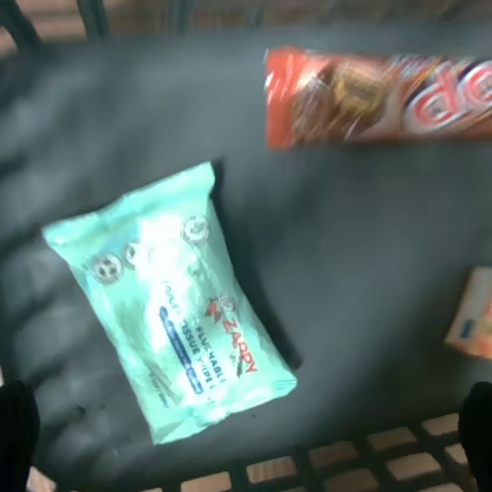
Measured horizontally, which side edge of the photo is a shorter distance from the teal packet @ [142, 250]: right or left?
Left

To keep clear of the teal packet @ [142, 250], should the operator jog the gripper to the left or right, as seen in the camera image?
Right

